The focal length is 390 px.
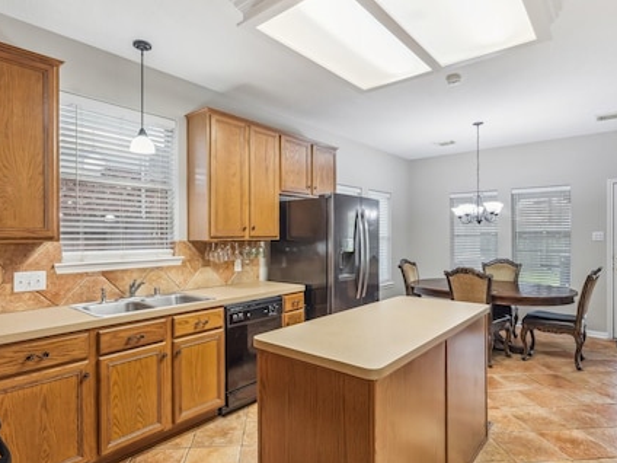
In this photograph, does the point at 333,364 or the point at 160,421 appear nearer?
the point at 333,364

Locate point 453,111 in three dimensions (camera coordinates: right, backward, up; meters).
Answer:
(1.52, -4.15, 1.27)

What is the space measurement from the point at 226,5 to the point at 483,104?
111 inches

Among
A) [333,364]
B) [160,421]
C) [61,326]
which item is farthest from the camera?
[160,421]

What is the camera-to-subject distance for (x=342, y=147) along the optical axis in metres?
5.25

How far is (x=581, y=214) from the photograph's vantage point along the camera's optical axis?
5.27 meters

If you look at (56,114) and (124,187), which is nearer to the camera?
(56,114)

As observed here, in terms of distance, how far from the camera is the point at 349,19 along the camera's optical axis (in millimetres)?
2195

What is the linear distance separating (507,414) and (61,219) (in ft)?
11.5

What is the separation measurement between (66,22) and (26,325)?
1833 millimetres

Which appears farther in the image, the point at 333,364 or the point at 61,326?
the point at 61,326

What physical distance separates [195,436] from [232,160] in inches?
82.2

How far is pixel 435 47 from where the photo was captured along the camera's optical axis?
245cm

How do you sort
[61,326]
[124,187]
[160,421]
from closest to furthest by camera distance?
[61,326] < [160,421] < [124,187]

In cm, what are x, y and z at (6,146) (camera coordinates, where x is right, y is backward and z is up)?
(-163, -202, 46)

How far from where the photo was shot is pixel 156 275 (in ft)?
9.85

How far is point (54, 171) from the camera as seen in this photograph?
7.16 ft

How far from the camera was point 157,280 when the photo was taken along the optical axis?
301cm

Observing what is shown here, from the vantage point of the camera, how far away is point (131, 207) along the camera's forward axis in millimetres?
2936

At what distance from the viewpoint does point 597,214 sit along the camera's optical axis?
5.17m

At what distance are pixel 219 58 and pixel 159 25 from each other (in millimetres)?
535

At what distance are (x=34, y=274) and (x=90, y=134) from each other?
103 cm

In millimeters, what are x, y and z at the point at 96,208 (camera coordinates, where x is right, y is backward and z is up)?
(-1530, -2738, 164)
